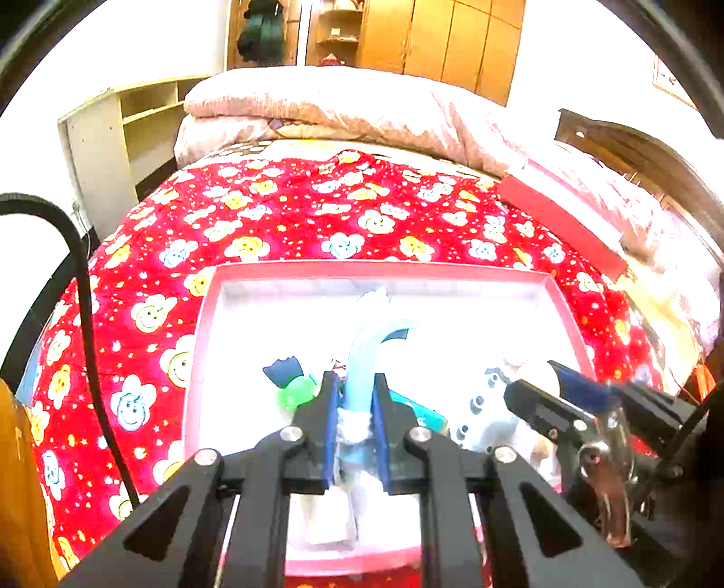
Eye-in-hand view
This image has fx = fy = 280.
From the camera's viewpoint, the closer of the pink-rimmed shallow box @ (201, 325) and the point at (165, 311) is the pink-rimmed shallow box @ (201, 325).
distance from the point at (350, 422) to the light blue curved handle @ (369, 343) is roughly 3 cm
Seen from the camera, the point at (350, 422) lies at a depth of 10 cm.
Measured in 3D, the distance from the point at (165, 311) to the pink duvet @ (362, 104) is 65 cm.
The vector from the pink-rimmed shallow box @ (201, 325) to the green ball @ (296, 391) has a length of 7 cm.
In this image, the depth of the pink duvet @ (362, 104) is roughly 54 cm.
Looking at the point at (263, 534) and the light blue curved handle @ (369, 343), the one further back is the light blue curved handle @ (369, 343).
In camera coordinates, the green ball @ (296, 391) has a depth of 14 cm.
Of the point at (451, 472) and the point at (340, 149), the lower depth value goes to the point at (451, 472).
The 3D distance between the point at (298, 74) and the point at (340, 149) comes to 42 cm.
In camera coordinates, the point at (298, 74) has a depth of 56 cm.
